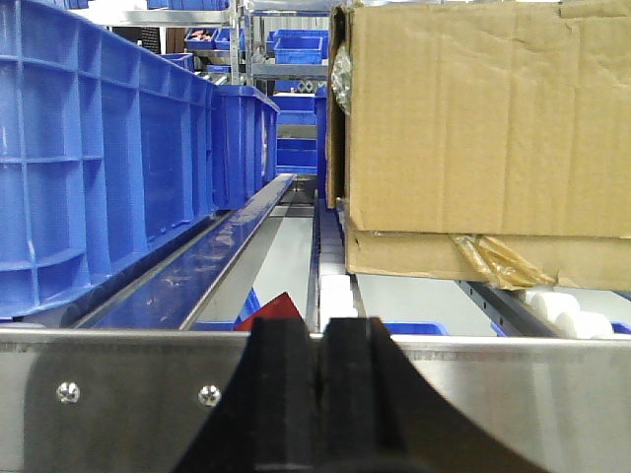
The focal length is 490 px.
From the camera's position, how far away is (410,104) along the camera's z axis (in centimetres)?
33.4

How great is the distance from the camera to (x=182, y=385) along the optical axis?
0.185 meters

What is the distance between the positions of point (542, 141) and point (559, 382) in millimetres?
187

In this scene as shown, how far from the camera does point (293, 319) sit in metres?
0.113

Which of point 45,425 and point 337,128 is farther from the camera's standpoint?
point 337,128

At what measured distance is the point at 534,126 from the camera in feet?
1.070

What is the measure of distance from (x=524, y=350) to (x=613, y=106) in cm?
20.5

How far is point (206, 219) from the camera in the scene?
23.61 inches

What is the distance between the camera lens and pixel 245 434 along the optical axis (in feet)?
0.251

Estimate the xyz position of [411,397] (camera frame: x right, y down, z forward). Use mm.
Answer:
(16, 29, 82)

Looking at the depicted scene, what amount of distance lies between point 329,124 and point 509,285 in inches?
6.87

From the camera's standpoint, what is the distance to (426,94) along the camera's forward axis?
33.2cm

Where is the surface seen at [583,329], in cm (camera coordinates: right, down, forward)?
(15.5, 6.2, 28.3)

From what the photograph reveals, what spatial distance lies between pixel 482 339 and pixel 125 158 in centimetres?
27.1

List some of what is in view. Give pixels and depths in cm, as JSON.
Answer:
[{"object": "cardboard box", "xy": [482, 127], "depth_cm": 33.1}, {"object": "steel crossbar", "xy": [119, 395], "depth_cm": 17.9}]

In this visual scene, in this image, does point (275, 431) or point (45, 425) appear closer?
point (275, 431)

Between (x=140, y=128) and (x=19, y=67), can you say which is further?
(x=140, y=128)

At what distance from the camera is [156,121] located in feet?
1.352
